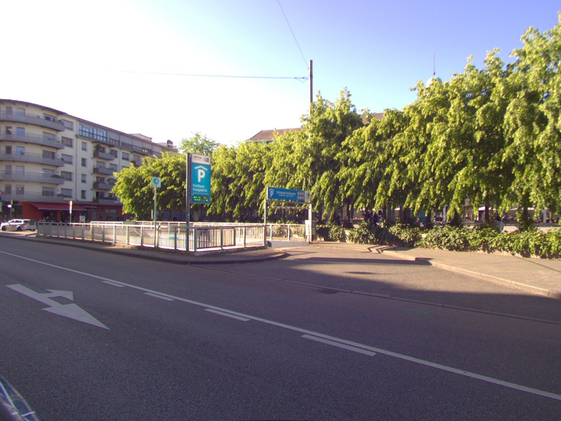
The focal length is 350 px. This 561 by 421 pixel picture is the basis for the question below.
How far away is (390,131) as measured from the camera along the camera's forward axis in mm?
16980

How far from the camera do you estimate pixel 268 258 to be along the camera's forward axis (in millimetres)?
12837

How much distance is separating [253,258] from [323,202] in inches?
366

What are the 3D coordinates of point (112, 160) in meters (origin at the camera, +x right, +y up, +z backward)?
(-32.25, 9.40, -67.00)

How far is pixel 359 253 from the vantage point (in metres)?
15.3

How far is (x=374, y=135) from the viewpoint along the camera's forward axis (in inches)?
680

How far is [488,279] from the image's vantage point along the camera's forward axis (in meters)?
8.85

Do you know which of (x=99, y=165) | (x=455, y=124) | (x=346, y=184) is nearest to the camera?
(x=455, y=124)

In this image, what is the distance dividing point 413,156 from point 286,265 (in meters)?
7.74

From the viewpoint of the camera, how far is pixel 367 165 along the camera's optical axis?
1683 centimetres

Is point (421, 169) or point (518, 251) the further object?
point (421, 169)

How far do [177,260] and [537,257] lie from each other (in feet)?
41.1

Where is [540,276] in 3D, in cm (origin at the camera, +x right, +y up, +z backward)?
(636, -158, -862)

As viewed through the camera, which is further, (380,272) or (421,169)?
(421,169)

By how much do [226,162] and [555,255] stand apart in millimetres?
21614

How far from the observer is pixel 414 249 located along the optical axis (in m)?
15.5

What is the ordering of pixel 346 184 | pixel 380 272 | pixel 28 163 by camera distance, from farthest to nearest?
pixel 28 163
pixel 346 184
pixel 380 272

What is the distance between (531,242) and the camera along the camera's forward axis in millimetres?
12186

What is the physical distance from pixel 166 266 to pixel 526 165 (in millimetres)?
12800

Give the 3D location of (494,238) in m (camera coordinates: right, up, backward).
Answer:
(8.00, -1.00, -13.15)

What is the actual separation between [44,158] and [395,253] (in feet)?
195

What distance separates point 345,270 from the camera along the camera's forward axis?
1052 centimetres

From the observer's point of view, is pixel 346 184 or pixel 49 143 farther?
pixel 49 143
